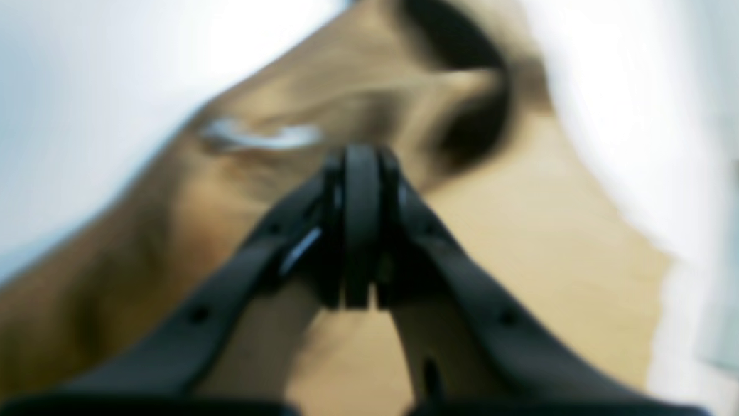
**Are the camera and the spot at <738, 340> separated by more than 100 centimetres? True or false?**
false

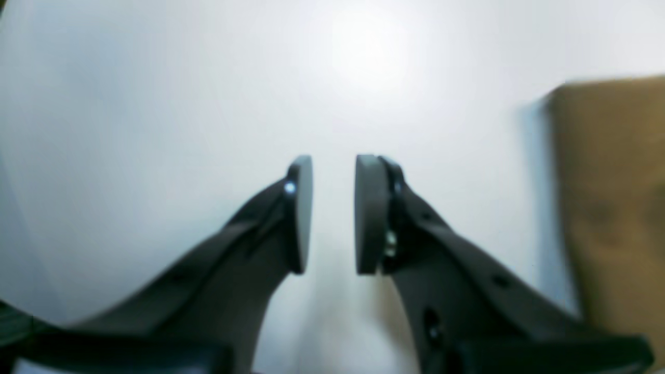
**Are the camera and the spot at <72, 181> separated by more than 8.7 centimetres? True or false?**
true

